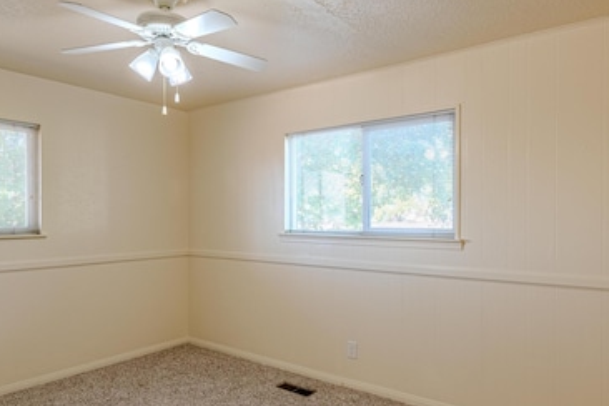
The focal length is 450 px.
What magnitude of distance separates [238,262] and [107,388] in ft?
4.80

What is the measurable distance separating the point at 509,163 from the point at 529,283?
2.35 ft

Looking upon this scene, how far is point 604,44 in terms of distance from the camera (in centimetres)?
242

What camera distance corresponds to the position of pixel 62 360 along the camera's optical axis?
3.56m

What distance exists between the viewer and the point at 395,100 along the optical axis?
320 cm

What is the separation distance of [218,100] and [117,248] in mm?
1611

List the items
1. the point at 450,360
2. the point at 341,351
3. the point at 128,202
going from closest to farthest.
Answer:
the point at 450,360 → the point at 341,351 → the point at 128,202

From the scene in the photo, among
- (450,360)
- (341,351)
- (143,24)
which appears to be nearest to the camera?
(143,24)

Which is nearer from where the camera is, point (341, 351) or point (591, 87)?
point (591, 87)

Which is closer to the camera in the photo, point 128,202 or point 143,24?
point 143,24

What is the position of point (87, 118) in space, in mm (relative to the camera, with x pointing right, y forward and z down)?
(-1798, 3810, -685)

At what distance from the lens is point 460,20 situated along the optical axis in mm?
2500

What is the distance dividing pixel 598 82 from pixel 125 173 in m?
3.57

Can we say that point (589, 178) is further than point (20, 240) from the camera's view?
No

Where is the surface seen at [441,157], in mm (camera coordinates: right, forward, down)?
(912, 3014, -295)

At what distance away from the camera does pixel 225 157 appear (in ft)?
14.0

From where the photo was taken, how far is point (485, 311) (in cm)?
276

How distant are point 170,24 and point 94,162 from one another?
2114mm

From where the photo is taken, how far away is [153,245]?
14.0ft

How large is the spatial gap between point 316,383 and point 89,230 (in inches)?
88.9

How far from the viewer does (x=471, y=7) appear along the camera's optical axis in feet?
7.70

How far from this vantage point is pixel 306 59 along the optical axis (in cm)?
310

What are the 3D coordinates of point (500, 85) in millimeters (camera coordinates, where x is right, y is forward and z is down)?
(1178, 2756, -697)
